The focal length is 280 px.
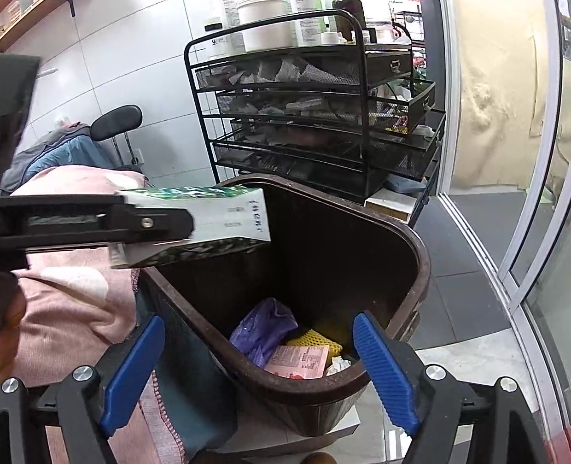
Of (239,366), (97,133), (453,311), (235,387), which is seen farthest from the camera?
(97,133)

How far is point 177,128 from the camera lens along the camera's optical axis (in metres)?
1.261

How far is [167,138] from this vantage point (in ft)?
4.231

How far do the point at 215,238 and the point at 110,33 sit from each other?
4.741ft

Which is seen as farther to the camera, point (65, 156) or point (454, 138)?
point (454, 138)

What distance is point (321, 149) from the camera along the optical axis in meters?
0.595

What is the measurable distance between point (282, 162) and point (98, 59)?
3.912 ft

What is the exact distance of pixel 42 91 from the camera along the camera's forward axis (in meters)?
1.035

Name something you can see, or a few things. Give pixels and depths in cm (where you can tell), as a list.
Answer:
- purple bag (263, 329): 48.4 cm
- pink packet (300, 359): 44.8 cm
- bin (415, 276)
- yellow net (316, 340)
- black wire rack (323, 119)

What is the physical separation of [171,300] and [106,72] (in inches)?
56.18

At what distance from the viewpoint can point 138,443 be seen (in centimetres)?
12.9

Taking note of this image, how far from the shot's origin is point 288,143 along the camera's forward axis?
0.641 meters

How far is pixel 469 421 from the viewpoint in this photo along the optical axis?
5.6cm

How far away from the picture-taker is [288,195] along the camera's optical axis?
1.199 ft

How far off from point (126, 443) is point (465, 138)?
1657 millimetres

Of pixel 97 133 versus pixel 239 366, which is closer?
pixel 239 366

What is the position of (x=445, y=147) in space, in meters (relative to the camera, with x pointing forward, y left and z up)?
(1.269, -0.842, 0.443)

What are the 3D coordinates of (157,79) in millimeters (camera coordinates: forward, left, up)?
(1102, 587, 735)
